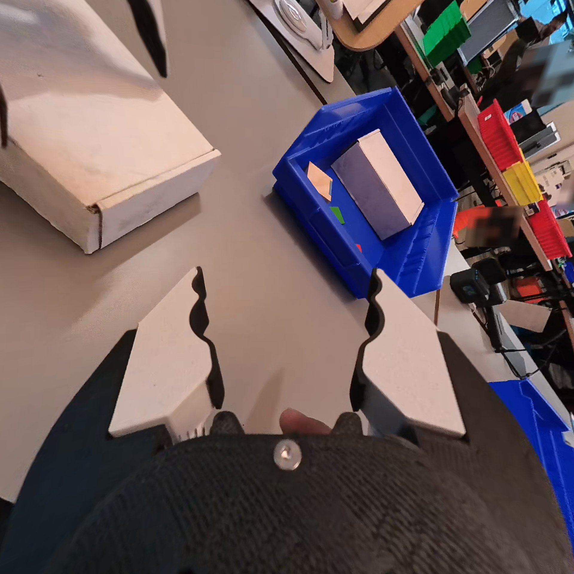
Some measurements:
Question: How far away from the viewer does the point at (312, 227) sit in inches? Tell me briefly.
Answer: Roughly 10.8 in.

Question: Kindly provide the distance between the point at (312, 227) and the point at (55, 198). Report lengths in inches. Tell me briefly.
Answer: Approximately 8.4 in.

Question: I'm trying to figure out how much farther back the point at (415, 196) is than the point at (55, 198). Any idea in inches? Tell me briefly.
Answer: Roughly 11.5 in.

